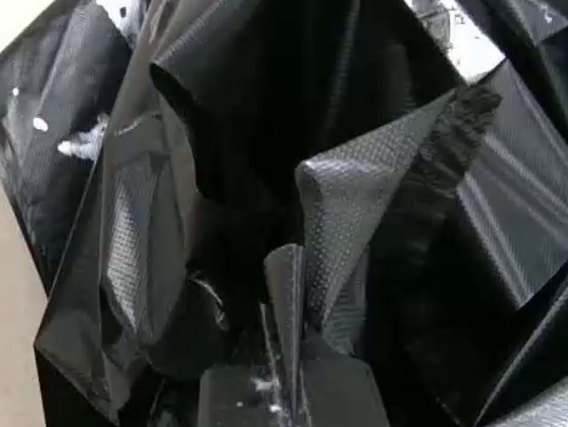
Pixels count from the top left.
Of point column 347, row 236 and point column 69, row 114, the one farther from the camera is point column 69, row 114.
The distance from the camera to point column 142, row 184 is 17.3 centimeters.
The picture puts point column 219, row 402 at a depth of 12.5 centimeters.
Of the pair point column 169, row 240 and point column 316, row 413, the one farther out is point column 169, row 240.
